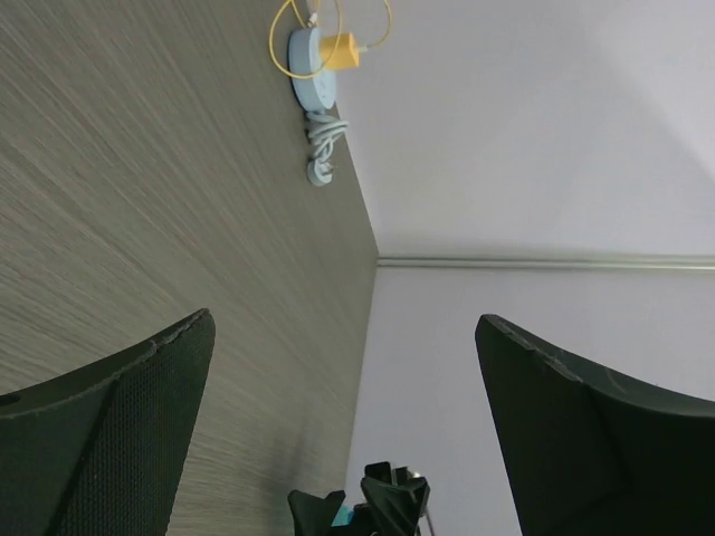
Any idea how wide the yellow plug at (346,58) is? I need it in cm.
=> Around 5.0 centimetres, I'd say.
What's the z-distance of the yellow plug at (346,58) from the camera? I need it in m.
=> 0.564 metres or so.
